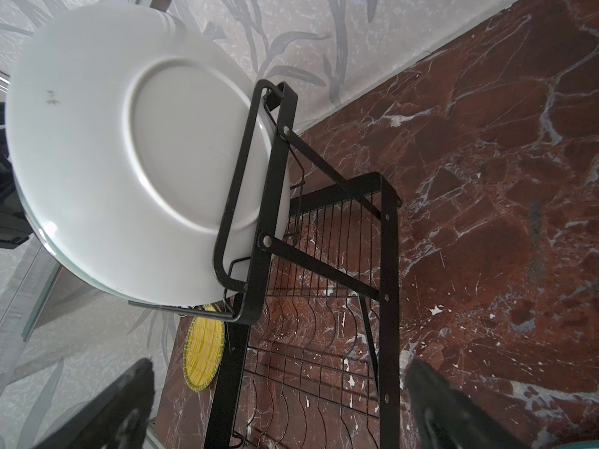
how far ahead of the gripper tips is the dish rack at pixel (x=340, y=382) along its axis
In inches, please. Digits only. 6.5
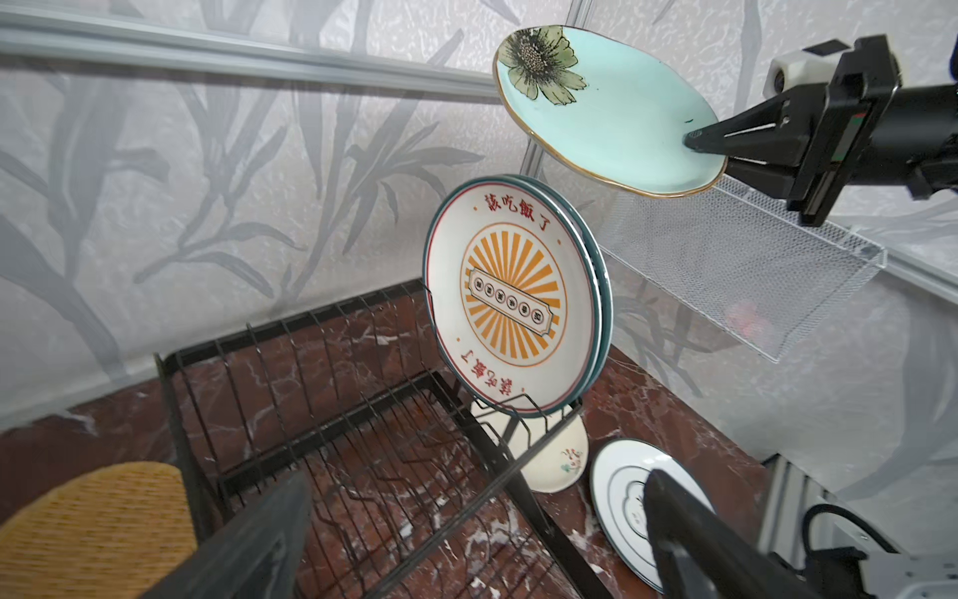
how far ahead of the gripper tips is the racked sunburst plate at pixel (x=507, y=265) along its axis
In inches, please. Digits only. 8.6
